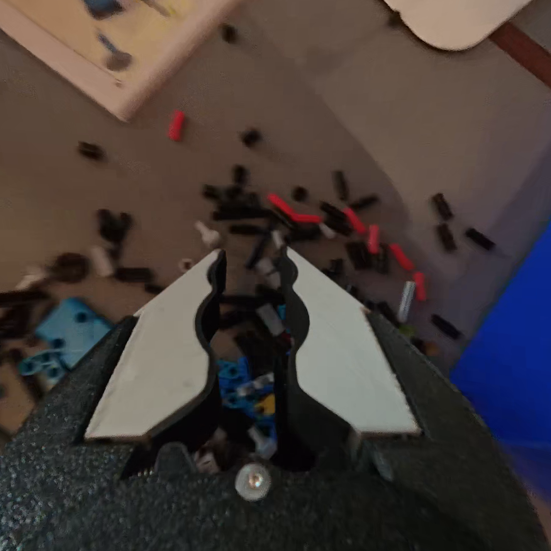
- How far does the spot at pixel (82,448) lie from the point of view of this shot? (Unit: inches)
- The camera is 2 inches from the spot at pixel (82,448).
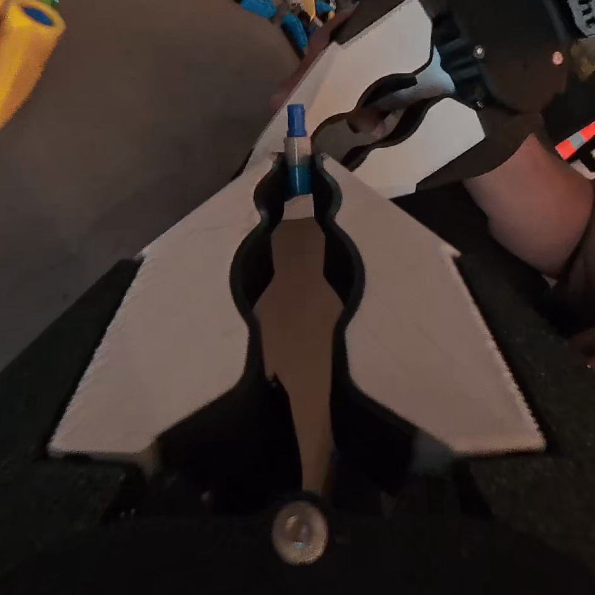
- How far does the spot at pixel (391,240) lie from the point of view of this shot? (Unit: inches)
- The camera is 4 inches from the spot at pixel (391,240).
